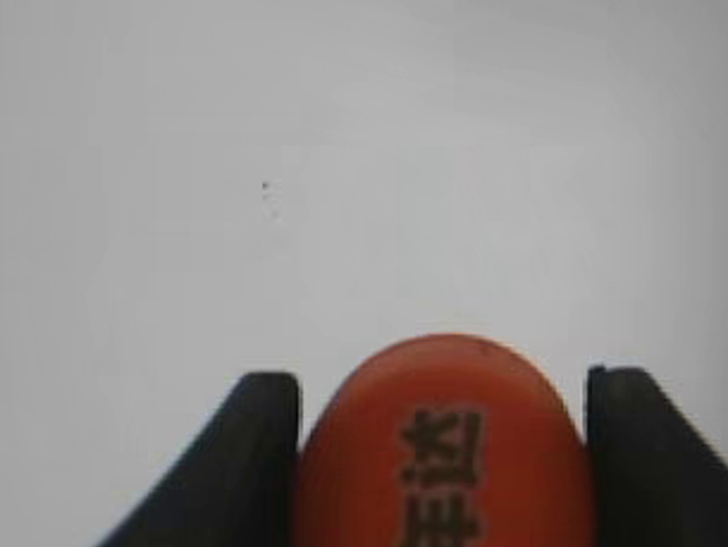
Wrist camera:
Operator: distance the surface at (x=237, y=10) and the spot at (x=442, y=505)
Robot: 164 mm
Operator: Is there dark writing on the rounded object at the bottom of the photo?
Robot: Yes, there are dark characters printed on it.
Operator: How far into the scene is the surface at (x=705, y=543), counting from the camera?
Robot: 84 mm
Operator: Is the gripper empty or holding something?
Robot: Holding something
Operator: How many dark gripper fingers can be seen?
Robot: Two
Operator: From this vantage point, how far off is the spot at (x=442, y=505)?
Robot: 101 mm
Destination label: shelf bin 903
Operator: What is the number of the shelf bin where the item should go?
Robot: 903
